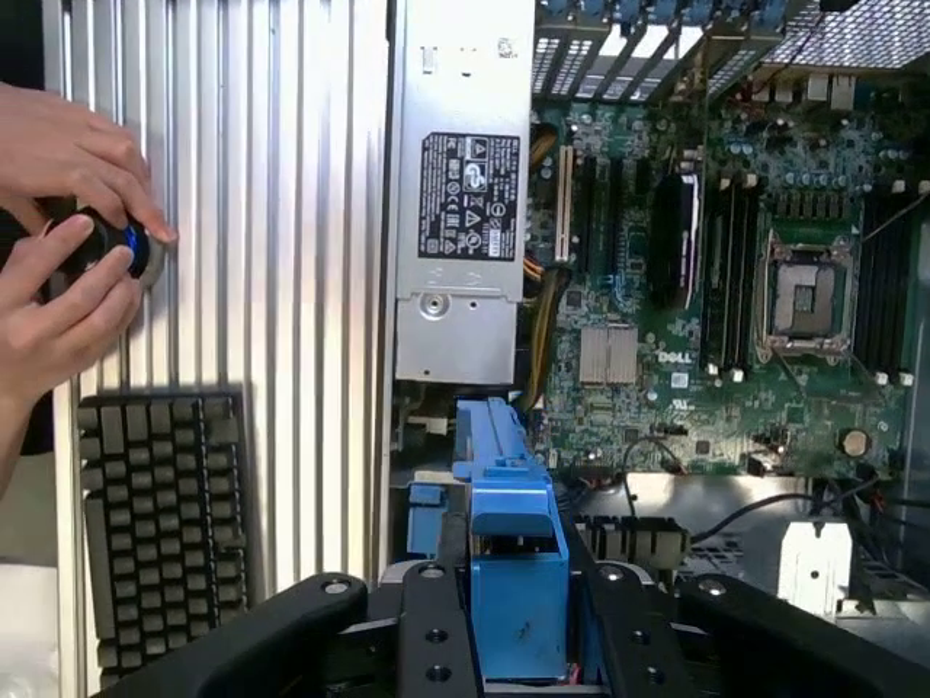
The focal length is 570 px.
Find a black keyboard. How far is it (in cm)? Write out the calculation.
Location: (163, 457)
Opposite edges: (89, 541), (244, 533)
Size in the image = sqrt((244 - 89)^2 + (541 - 533)^2) = 155 px
Real size: about 11.9 cm
Depth = focal length * real size / size in the image = 570 * 11.9 / 155 = 43.8 cm
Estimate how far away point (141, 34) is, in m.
0.457
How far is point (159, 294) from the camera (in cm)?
46.6
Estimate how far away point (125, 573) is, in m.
0.451
